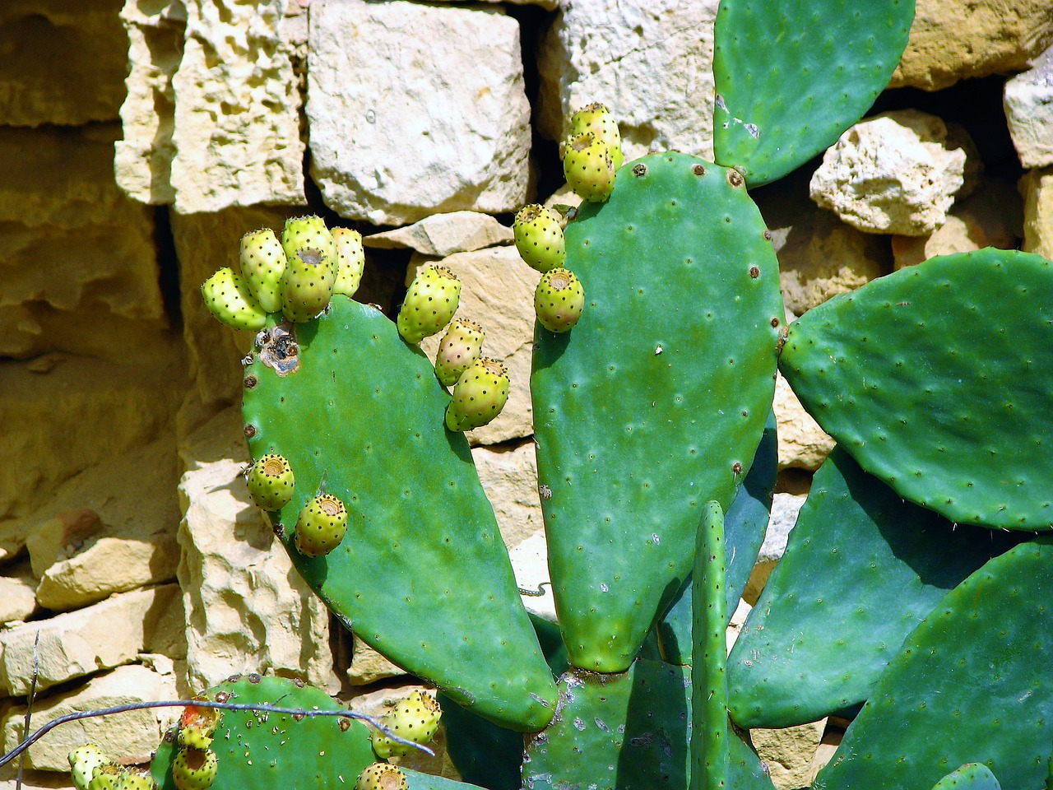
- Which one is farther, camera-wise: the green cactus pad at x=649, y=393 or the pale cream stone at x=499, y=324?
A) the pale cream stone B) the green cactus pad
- A
